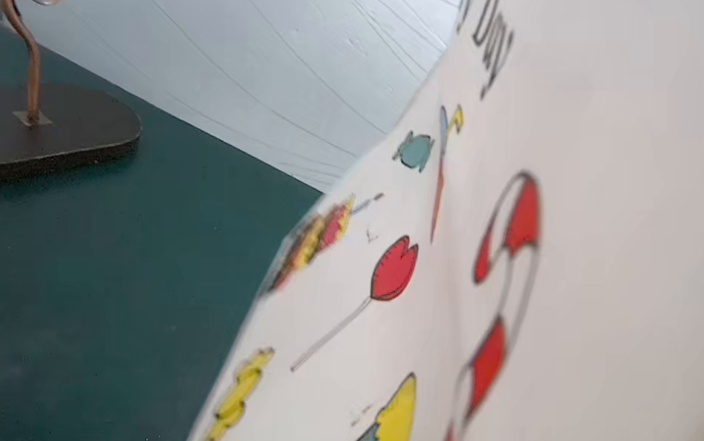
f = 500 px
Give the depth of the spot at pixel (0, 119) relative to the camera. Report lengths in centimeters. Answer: 53.1
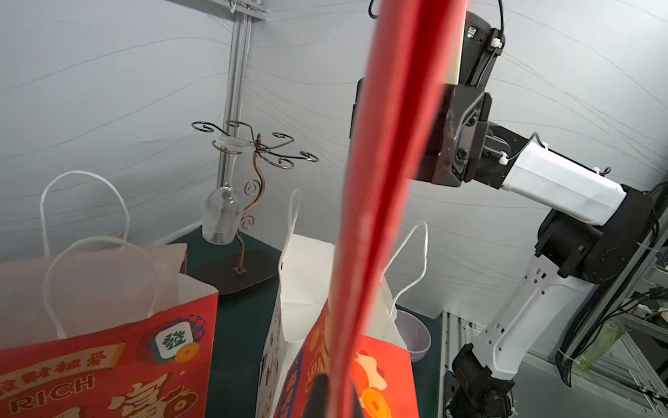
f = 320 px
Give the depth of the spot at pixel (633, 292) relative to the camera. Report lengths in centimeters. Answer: 70.0
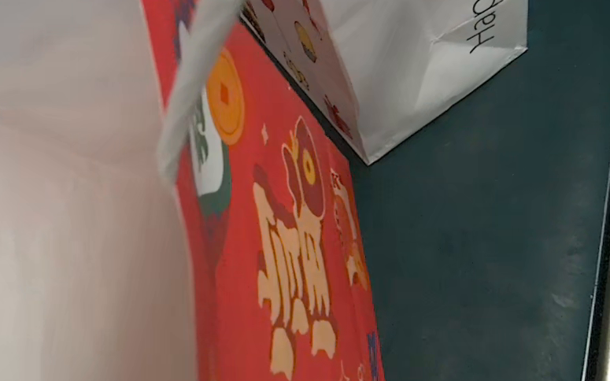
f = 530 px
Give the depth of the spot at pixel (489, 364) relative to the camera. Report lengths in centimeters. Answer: 33.9
